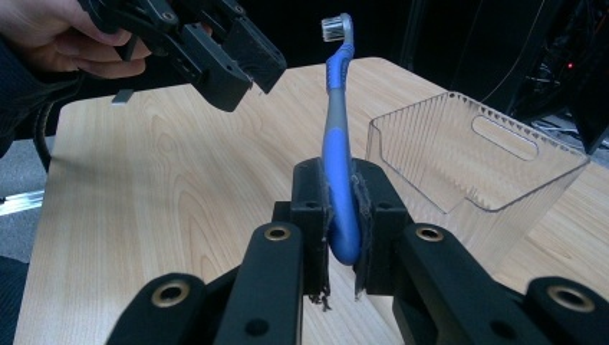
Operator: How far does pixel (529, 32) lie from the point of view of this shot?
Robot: From the viewpoint of this photo, pixel (529, 32) is 118.3 cm away.
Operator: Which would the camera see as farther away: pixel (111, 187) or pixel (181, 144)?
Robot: Measured from the camera, the farther of pixel (111, 187) and pixel (181, 144) is pixel (181, 144).
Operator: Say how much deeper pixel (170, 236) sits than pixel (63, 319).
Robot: Depth-wise, pixel (170, 236) exceeds pixel (63, 319) by 6.0 cm.
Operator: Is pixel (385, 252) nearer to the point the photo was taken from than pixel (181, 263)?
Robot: yes
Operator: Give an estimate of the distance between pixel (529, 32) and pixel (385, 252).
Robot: Going straight from pixel (529, 32) to pixel (385, 252) covers 149.6 cm.
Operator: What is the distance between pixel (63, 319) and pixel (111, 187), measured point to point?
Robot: The actual distance between pixel (63, 319) and pixel (111, 187) is close to 14.2 cm.
